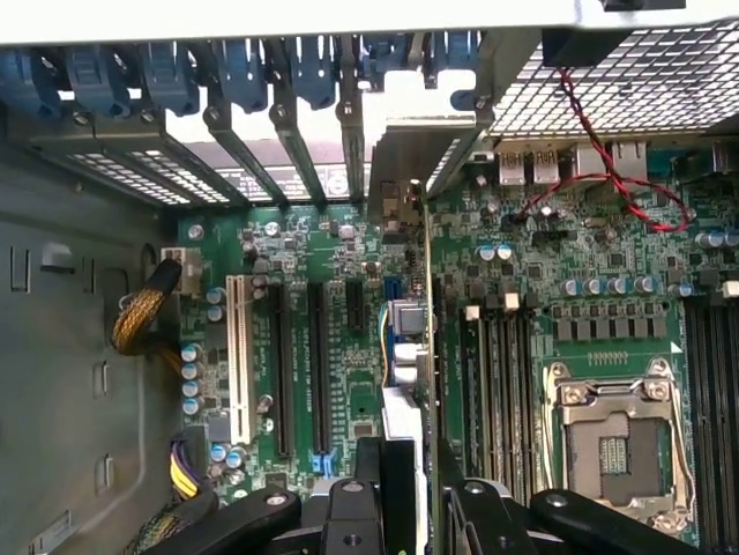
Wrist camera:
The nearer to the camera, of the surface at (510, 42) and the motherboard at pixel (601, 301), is the surface at (510, 42).
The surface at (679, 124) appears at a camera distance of 8.2 in.
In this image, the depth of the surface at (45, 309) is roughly 6.1 in.
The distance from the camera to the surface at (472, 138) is 6.1 in.
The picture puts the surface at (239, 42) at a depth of 4.8 in.
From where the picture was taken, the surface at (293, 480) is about 9.5 in away.
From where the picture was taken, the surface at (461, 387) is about 9.6 in away.
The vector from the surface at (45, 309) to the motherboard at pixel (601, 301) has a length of 10.1 in.
